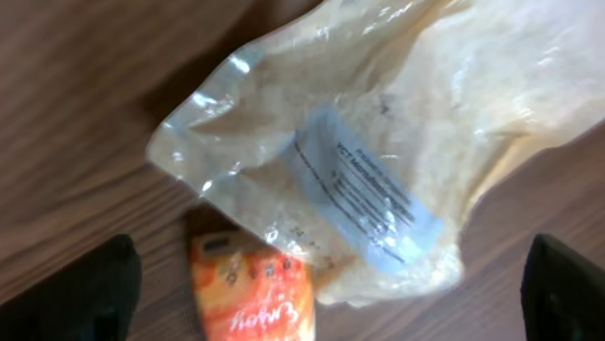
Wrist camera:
Ignore everything else; how wide is the white label @ (389, 228) in centimetres? Return JSON.
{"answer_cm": 3.0}
How far does the white label @ (389, 228) extend at its longest in centimetres? Return JSON.
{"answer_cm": 7.0}
